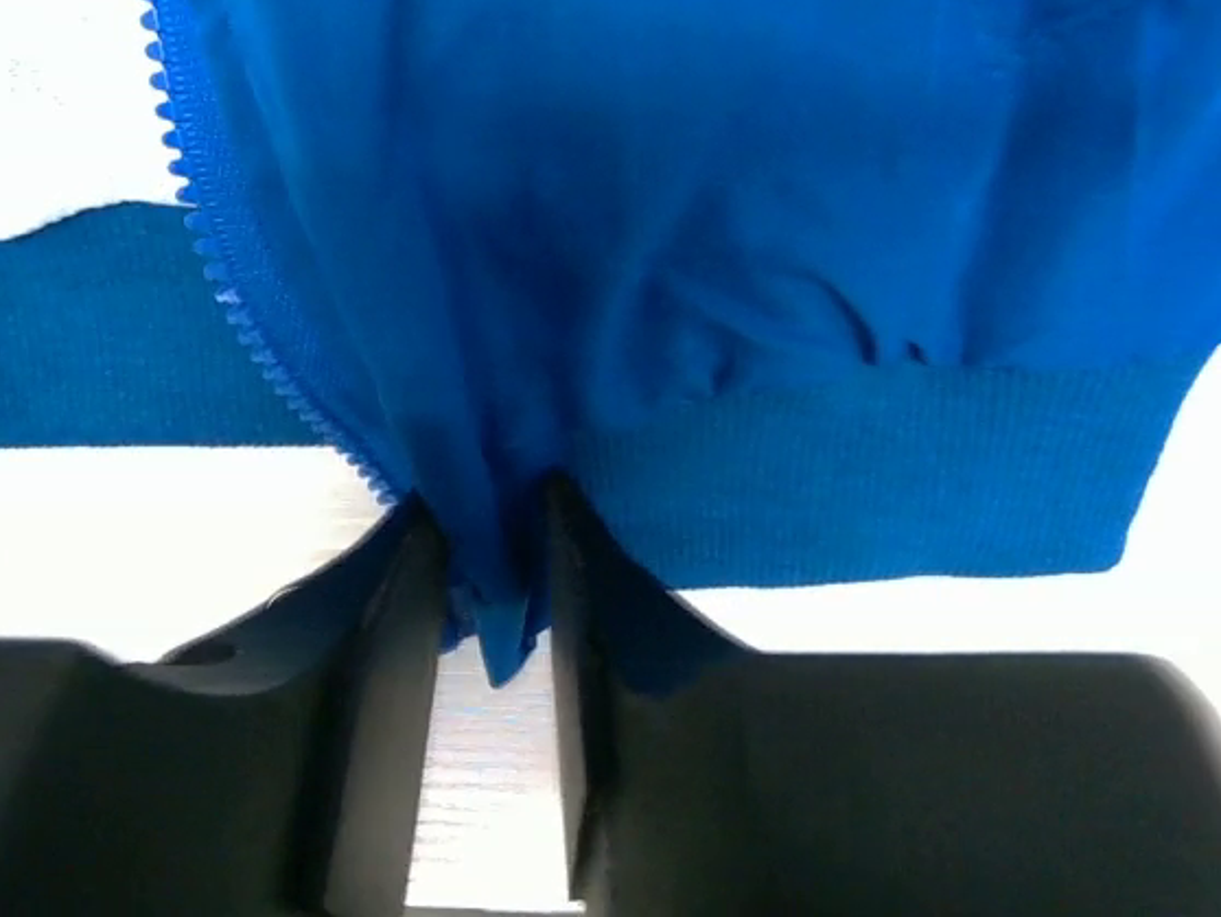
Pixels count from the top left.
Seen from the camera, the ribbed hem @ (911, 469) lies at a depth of 0.137 meters.
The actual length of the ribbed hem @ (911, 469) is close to 0.094 meters.
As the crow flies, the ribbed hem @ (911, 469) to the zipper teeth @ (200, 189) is 0.114 meters.
